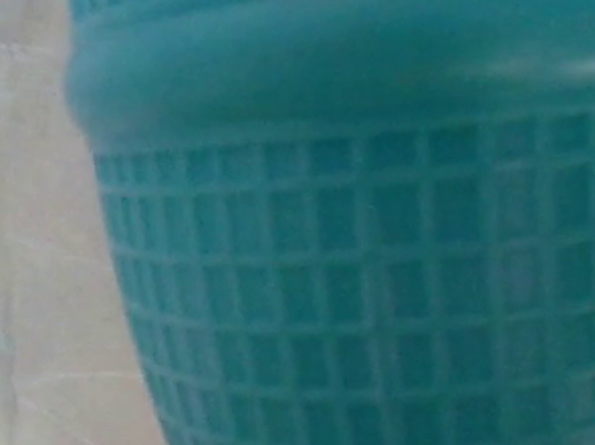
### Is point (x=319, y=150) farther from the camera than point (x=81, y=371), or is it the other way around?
point (x=81, y=371)

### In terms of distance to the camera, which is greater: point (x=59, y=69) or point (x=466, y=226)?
point (x=59, y=69)

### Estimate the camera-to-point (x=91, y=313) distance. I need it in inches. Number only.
5.4

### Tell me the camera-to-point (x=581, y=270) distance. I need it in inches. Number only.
1.9

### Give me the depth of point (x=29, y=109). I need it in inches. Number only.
5.3

